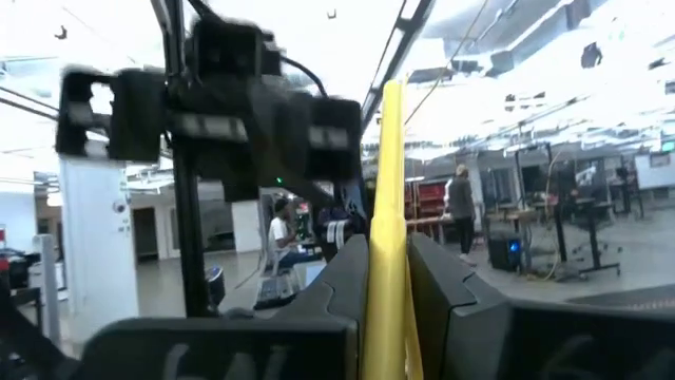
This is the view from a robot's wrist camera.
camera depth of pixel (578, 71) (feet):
13.7
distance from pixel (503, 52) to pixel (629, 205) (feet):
8.4
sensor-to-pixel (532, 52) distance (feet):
12.8
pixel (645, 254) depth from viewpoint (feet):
14.0
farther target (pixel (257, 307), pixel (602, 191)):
pixel (602, 191)
